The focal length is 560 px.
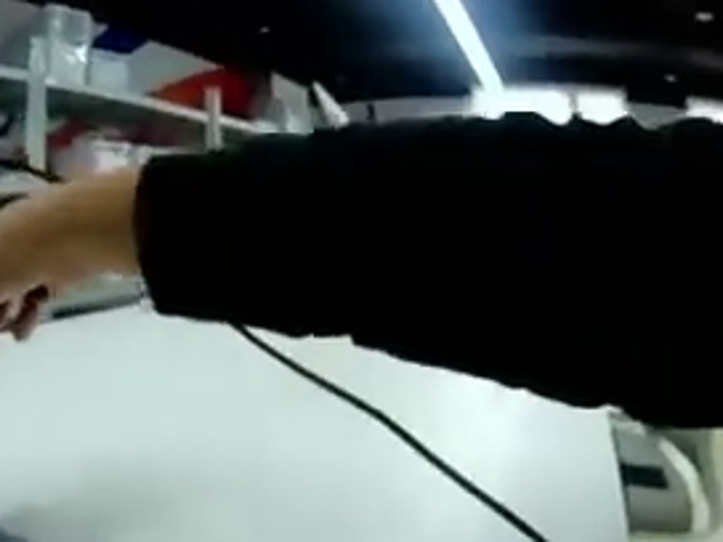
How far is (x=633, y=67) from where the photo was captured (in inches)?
200.57

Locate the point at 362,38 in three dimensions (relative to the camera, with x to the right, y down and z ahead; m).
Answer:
(0.056, -2.199, 4.986)

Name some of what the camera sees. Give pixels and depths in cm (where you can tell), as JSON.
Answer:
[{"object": "black cable", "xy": [434, 460]}, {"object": "white worktop", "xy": [320, 490], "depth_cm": 36.5}]

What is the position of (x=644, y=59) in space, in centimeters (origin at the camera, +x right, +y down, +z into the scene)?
(279.1, -224.5, 485.6)

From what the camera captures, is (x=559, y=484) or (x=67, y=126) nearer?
(x=559, y=484)

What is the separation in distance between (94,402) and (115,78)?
292.2 centimetres

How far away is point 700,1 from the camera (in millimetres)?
3448

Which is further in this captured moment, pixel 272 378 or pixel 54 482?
pixel 272 378

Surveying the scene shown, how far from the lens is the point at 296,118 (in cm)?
548.5

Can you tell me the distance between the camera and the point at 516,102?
606.1 cm

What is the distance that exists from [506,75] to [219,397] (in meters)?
6.036

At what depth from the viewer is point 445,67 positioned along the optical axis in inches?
222.93

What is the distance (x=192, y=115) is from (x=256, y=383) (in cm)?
335.7

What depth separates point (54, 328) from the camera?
1157mm

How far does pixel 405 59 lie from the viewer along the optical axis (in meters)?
5.483

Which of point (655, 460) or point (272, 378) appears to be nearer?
point (272, 378)

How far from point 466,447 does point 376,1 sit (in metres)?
4.515

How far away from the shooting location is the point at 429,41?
5058 mm
